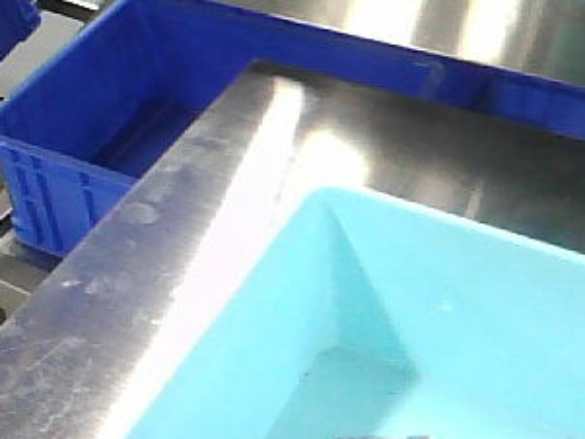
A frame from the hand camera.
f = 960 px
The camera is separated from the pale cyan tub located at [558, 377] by 41.8 cm.
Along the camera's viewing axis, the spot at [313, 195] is 41.5 cm out.
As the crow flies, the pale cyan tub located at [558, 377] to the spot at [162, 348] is 18.5 cm.
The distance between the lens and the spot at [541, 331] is 40.9 cm.
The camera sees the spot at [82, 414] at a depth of 44.8 cm.
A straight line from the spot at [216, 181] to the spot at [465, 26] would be 16.5 cm long.
